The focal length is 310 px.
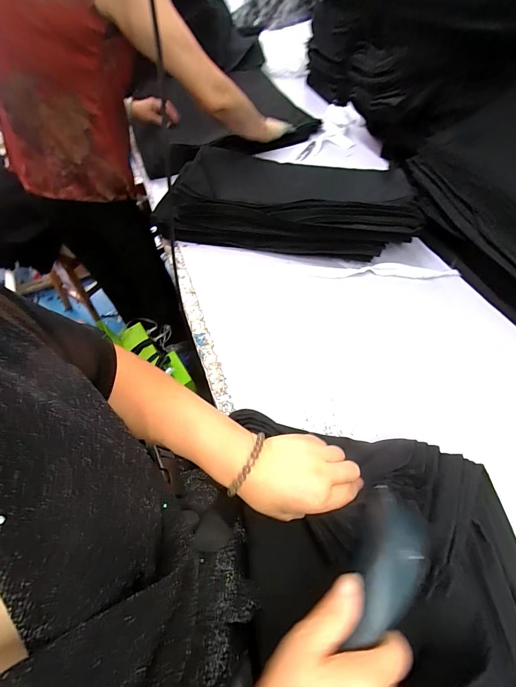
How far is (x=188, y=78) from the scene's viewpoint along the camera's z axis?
641mm

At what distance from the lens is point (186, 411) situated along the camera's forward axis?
13.00 inches

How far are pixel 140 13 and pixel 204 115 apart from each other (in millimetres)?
439

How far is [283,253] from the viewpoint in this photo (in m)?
0.671

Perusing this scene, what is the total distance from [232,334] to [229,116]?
0.529 meters

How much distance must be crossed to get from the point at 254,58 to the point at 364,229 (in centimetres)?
112.6

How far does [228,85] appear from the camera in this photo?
2.305 feet

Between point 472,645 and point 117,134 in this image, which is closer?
point 472,645

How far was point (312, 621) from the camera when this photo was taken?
0.224m

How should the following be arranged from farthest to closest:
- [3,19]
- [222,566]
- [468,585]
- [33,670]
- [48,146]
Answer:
[48,146]
[3,19]
[468,585]
[222,566]
[33,670]

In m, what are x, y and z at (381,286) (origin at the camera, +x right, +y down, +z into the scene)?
(0.254, -0.117, 0.628)

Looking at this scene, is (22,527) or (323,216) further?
(323,216)

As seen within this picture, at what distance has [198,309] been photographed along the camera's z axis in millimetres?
608

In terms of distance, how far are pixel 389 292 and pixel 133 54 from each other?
2.881 ft

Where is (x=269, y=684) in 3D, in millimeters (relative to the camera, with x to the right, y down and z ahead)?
(7, 225, 202)

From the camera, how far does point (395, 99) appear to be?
28.55 inches

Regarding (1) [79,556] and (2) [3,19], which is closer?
(1) [79,556]

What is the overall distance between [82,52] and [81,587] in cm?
84.8

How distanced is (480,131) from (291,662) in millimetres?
896

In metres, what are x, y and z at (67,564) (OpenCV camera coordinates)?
(-0.083, 0.097, 0.134)

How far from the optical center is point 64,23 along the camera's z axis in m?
0.550

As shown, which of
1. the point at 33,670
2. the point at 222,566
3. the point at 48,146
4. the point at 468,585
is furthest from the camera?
the point at 48,146

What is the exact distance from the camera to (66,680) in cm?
12.0
